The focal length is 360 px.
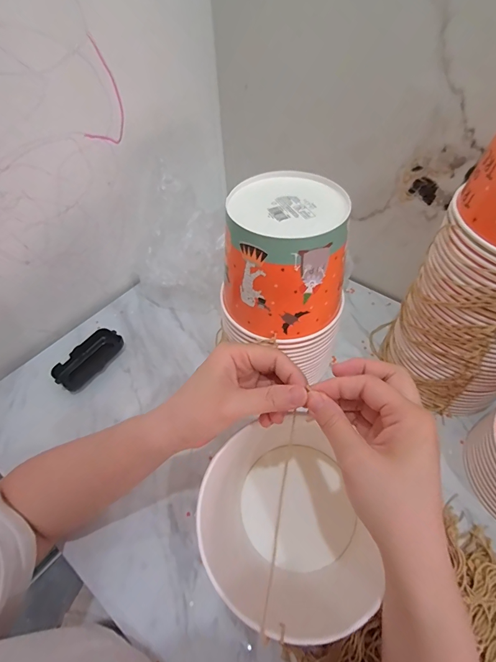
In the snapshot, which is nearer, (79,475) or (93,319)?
(79,475)

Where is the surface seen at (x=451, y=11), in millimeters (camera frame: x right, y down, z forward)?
(212, -332, 370)

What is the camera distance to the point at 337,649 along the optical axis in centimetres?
33.0

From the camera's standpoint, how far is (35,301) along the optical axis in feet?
1.79

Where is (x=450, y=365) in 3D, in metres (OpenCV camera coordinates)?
(0.243, 0.041, 0.427)

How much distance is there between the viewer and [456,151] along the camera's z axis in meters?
0.44

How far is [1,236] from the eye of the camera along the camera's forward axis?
47.1cm

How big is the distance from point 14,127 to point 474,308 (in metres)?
0.55

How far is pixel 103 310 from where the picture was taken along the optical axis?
0.65m

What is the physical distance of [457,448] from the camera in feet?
1.52

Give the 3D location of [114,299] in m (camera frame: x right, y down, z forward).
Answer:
(-0.247, -0.058, 0.656)

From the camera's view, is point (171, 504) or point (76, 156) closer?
point (171, 504)

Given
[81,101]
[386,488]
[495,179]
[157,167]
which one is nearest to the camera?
[386,488]

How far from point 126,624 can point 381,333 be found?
503 mm

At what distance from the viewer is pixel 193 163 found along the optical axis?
2.040 ft

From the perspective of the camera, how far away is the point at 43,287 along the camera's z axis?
0.54 m

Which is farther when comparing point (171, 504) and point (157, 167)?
point (157, 167)

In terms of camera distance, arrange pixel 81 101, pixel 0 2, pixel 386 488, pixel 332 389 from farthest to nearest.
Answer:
pixel 81 101, pixel 0 2, pixel 332 389, pixel 386 488

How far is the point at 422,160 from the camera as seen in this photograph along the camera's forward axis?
474 millimetres

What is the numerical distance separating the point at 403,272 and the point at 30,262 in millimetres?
575

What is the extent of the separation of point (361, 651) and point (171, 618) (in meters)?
0.19

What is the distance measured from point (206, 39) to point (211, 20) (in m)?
0.02

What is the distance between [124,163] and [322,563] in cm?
59.9
